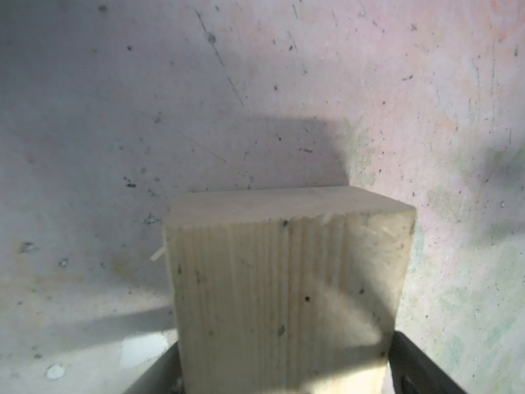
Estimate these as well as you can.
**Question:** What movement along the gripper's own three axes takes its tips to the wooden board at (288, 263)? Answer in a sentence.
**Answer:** The move is 0.0 in to the left, 1.8 in up and 0.5 in back.

